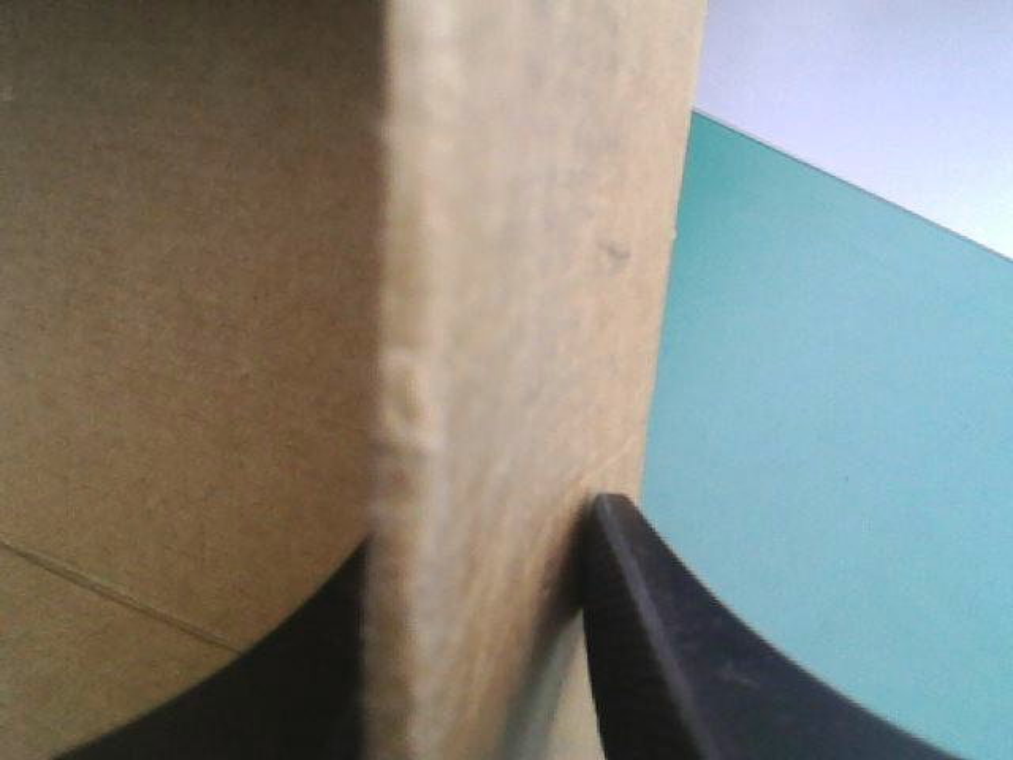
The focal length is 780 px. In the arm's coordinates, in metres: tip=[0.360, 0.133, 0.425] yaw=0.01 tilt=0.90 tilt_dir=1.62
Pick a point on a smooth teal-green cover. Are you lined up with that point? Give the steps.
Smooth teal-green cover: at (828, 482)
Spot straight below the gripper: (531, 737)
Gap right in the picture ≈ 0.181 m
Gap up in the picture ≈ 0.140 m
Picture right, in the arm's axes = (cos(yaw), sin(yaw)) = (cos(0.01), sin(0.01)) = (1.000, 0.010)
Picture up, in the arm's axes = (-sin(yaw), cos(yaw)) = (-0.010, 1.000)
Move = gap right * picture right + gap up * picture up = 0.181 * (1.000, 0.010) + 0.140 * (-0.010, 1.000) = (0.180, 0.142) m
Goal = tip + move = (0.360, 0.133) + (0.180, 0.142) = (0.540, 0.275) m
Distance to move = sqrt(0.180^2 + 0.142^2) = 0.229 m
Lined up (within 0.02 m)? 0.229 >= 0.02, so no
